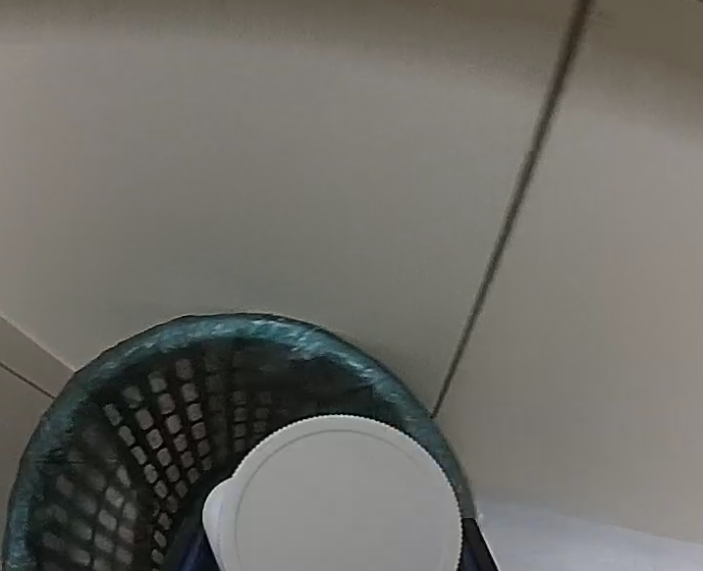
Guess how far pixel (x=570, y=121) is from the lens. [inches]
It's 6.1in away.
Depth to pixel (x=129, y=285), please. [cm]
I'd estimate 37.4cm.
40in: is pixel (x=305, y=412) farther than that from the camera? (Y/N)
N
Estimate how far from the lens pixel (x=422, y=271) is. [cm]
Looks like 25.6cm.
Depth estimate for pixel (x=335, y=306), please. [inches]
Close to 12.5in.
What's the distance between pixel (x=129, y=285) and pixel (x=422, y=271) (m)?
Approximately 0.209m.
